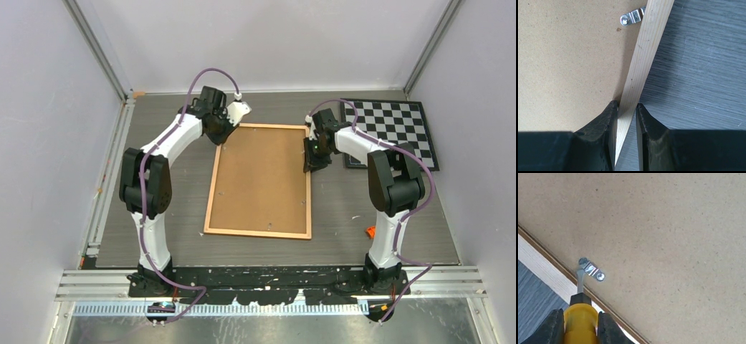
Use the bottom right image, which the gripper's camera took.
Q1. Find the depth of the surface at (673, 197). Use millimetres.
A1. 200 millimetres

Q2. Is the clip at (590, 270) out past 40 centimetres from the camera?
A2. no

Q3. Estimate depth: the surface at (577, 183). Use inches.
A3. 7.9 inches

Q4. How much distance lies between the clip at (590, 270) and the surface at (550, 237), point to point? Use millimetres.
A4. 37 millimetres

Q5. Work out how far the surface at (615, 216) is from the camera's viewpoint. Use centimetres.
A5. 20.5 centimetres

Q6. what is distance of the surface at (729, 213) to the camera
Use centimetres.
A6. 20.1 centimetres

